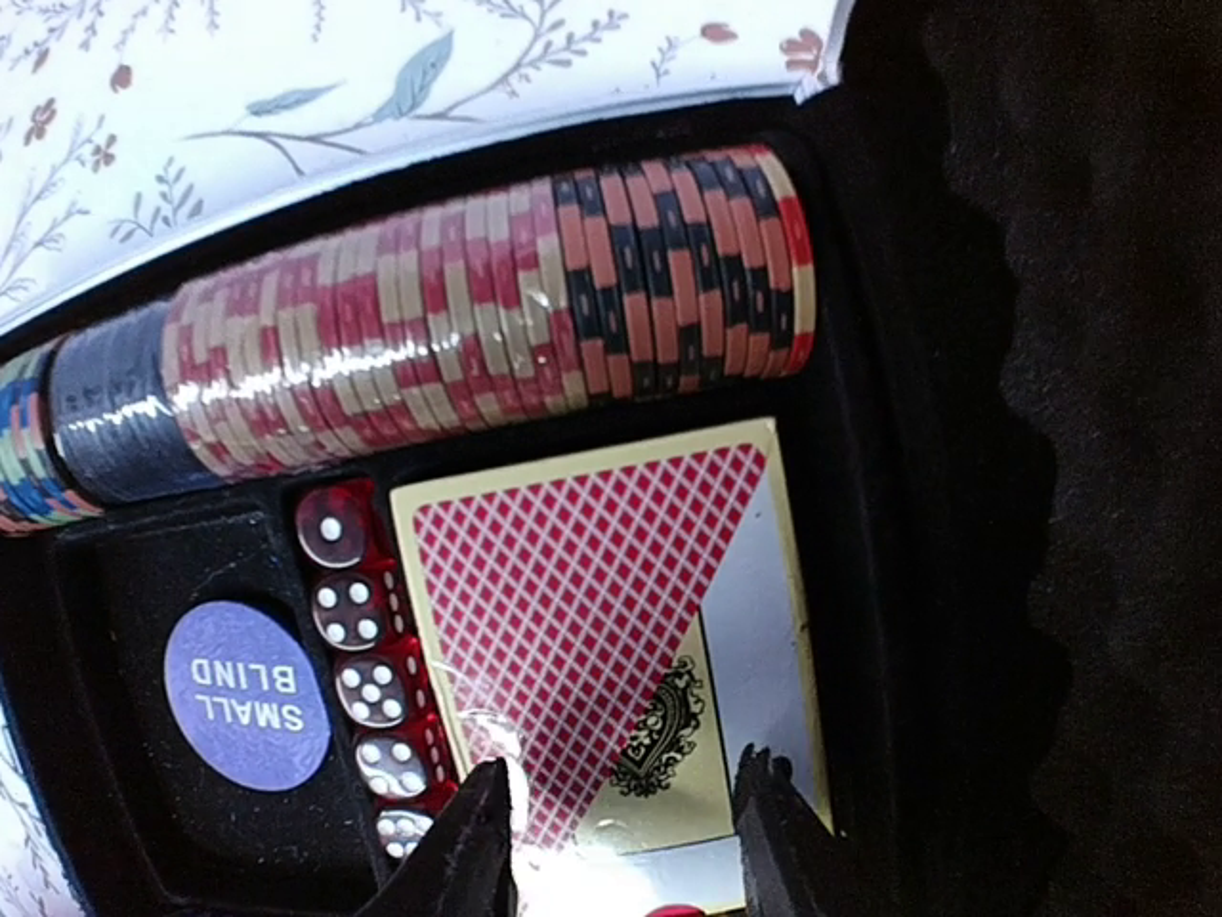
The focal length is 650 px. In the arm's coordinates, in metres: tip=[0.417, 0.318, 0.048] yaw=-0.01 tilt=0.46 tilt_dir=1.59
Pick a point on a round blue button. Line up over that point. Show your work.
Round blue button: pixel (243, 692)
Spot straight below the gripper: (623, 766)
Gap right in the picture ≈ -0.085 m
Gap up in the picture ≈ 0.001 m
Picture right, in the arm's axes = (cos(yaw), sin(yaw)) = (cos(-0.01), sin(-0.01)) = (1.000, -0.010)
Picture up, in the arm's axes = (-sin(yaw), cos(yaw)) = (0.010, 1.000)
Move = gap right · picture right + gap up · picture up = -0.085 · (1.000, -0.010) + 0.001 · (0.010, 1.000) = (-0.085, 0.002) m
Target = tip + move = (0.417, 0.318) + (-0.085, 0.002) = (0.332, 0.320) m
Distance to move = √((-0.085)² + 0.002²) = 0.085 m
Lined up before the move (within 0.02 m)? 0.085 ≥ 0.02, so no
